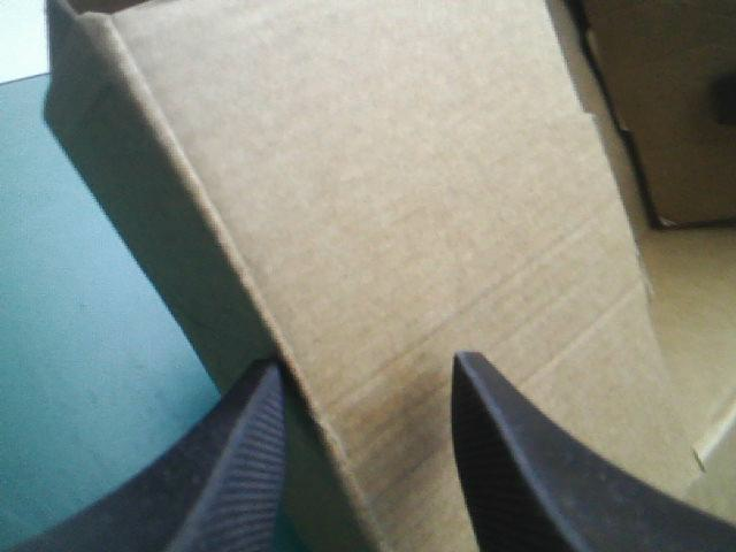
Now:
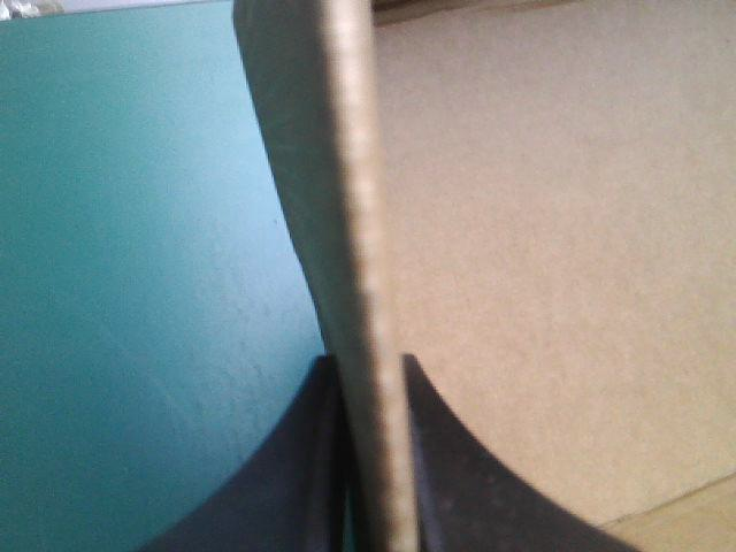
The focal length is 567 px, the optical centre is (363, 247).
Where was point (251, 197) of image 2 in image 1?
[64, 284]
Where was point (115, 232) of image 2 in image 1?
out of view
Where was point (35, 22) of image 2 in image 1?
out of view
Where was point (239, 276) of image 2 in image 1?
[66, 364]
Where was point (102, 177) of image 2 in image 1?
out of view
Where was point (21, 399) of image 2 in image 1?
out of view
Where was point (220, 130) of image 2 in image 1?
[18, 226]
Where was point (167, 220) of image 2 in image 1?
out of view
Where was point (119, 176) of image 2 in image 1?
out of view
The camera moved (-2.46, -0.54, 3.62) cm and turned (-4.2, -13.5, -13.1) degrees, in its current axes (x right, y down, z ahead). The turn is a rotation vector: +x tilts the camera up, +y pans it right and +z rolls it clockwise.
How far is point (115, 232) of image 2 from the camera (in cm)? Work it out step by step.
In image 1: out of view, so can't triangulate
Estimated depth ≈ 31.4 cm
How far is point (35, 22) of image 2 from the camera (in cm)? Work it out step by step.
In image 1: out of view, so can't triangulate
Estimated depth ≈ 36.4 cm
